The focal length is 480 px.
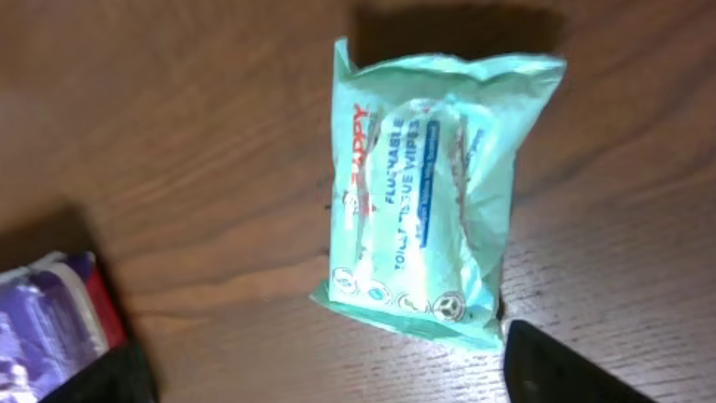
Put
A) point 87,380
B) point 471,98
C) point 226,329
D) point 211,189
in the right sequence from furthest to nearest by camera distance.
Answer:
point 226,329
point 211,189
point 471,98
point 87,380

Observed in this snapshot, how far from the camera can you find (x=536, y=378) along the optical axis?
0.262 feet

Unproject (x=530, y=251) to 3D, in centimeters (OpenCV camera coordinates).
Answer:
(7.0, 2.0, 20.4)

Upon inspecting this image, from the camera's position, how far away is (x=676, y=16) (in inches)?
6.48

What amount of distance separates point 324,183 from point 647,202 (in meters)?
0.13

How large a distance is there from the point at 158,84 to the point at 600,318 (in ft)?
0.74

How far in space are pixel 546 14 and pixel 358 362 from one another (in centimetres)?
18.0

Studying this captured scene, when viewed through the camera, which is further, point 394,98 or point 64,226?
point 64,226

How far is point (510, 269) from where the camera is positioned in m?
0.21

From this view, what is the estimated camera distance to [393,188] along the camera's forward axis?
0.16 meters

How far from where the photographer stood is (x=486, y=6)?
7.06 inches

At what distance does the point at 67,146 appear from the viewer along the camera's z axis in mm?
263

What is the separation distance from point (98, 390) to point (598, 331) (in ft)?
0.64

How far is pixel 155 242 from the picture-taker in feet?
0.87

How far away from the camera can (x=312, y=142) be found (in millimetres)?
216

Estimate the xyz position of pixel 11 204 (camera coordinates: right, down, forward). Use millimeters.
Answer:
(-230, 2, 295)

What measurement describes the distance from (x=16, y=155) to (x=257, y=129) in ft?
0.57

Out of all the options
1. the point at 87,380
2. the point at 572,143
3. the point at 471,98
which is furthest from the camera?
the point at 572,143

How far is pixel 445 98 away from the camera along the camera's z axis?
0.15 metres

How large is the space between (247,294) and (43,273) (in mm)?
118

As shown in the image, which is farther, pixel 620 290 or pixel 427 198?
pixel 620 290

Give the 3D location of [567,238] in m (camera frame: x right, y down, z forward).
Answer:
(0.082, 0.015, 0.198)

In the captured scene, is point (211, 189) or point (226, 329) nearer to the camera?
point (211, 189)
